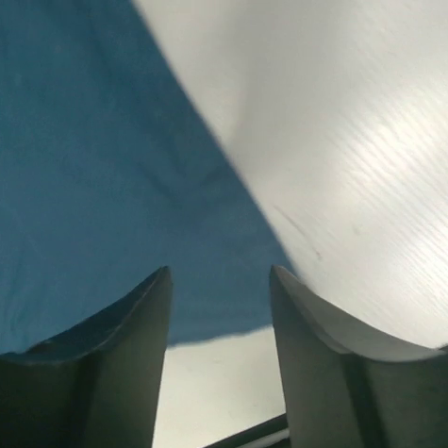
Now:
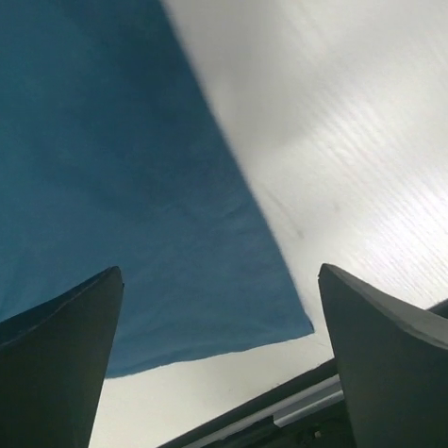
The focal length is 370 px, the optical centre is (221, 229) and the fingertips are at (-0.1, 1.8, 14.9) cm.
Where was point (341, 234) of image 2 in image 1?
[363, 257]
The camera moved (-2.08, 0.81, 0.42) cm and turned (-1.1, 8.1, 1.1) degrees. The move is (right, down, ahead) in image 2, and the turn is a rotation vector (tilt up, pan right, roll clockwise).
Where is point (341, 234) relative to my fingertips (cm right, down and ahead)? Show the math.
Match in image 1: (363, 257)
Lens distortion: small
With the camera's turn undone = (363, 257) rotated by (1.1, -8.1, -1.1) degrees = (306, 247)
Parallax in x = 306 - 341 = -35 px
Pixels from centre = 306 - 221 = 85 px
Depth = (focal length · move right - pixels from centre · move ahead) / parallax = (370 · (-2.08) - 85 · 0.42) / (-35) = (-769.6 - 35.7) / (-35) = -805.3 / (-35) = 23.0 cm
Right of the camera = (x - centre x) · depth / focal length = (341 - 221) · 23.0 / 370 = 7.5 cm
Down from the camera = (y - centre y) · depth / focal length = (234 - 229) · 23.0 / 370 = 0.3 cm
Offset = (right, down, depth) - fingertips = (7.5, 0.3, 23.0) - (-0.1, 1.8, 14.9) = (7.6, -1.5, 8.1) cm
Would closing now pinch that exact spot? no
